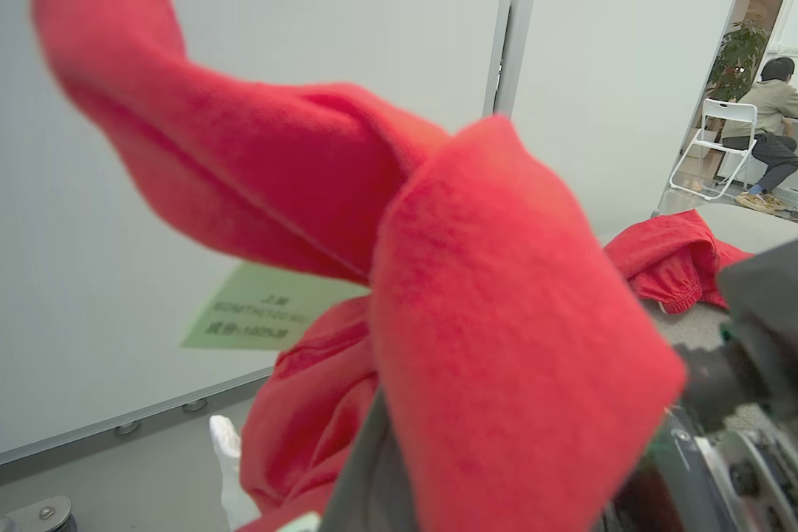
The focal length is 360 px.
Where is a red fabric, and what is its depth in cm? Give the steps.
Pixel: (668, 256)
Edges: (648, 299), (706, 226)
Span in the image = √((706 − 648)² + (299 − 226)²) = 93 px
Actual span ≈ 11.2 cm
Distance = focal length × actual span / span in the image = 360 × 11.2 / 93 = 43.4 cm
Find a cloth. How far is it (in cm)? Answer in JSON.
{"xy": [773, 150], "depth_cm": 261.0}
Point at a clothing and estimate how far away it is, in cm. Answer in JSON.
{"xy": [773, 94], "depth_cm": 260.8}
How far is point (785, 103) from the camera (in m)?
2.61
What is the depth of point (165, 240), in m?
0.47
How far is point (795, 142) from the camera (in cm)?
268.2
